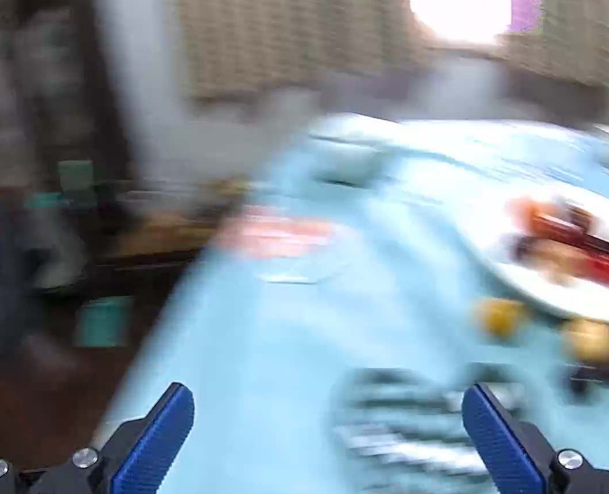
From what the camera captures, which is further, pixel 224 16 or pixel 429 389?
pixel 224 16

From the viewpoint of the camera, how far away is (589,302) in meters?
0.260

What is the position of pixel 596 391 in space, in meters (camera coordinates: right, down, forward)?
(0.235, 0.110, 0.192)

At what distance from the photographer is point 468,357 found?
0.255 meters

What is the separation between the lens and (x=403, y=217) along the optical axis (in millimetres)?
440

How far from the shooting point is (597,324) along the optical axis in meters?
0.213

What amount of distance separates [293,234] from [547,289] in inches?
11.99

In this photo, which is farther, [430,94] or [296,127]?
[296,127]

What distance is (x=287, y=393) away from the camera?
26.1 centimetres

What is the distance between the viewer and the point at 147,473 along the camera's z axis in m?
0.072

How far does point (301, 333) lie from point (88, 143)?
4.707ft

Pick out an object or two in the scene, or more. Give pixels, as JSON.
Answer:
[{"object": "plate", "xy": [585, 308]}]

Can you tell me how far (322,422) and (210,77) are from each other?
1.269 meters

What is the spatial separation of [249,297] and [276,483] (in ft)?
0.646

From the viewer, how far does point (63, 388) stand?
1306 millimetres

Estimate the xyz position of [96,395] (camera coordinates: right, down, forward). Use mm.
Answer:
(-932, 618, 1255)

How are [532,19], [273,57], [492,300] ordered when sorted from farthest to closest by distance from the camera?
[273,57]
[532,19]
[492,300]

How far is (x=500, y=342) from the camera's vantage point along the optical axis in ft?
0.852
